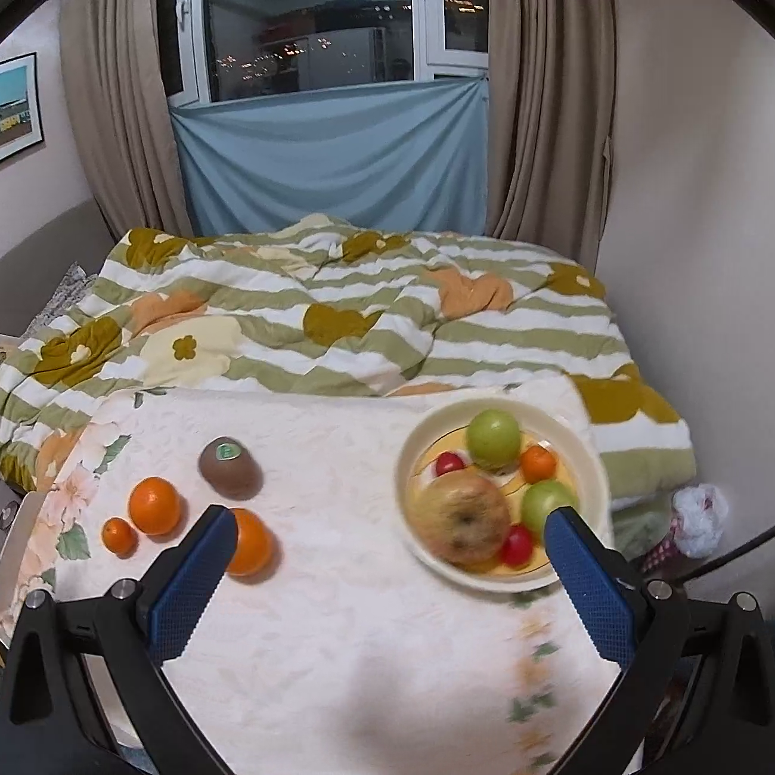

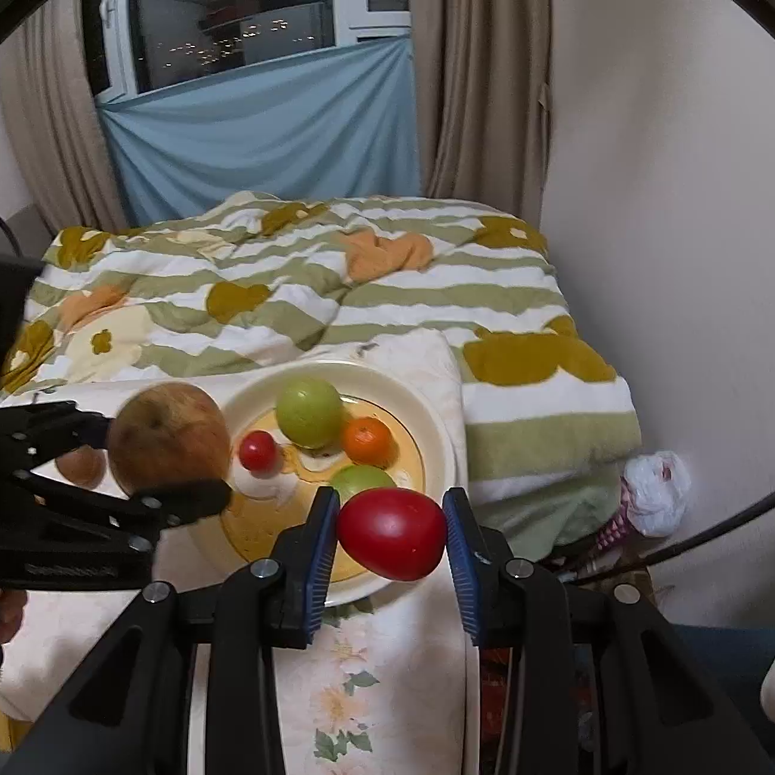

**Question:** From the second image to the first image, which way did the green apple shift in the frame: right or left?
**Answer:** Right.

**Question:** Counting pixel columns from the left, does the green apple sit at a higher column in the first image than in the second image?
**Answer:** Yes.

